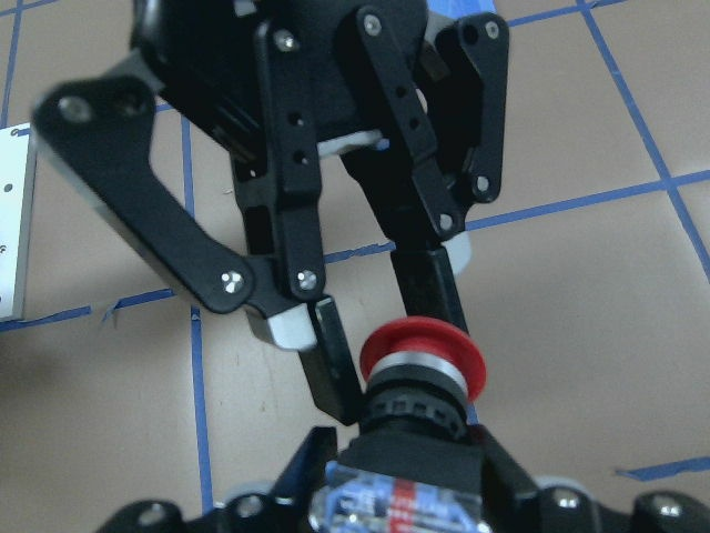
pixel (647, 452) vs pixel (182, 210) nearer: pixel (182, 210)
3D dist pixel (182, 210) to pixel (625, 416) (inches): 16.6
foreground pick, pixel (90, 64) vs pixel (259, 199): pixel (259, 199)
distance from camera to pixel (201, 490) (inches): 17.7
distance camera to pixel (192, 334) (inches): 19.9
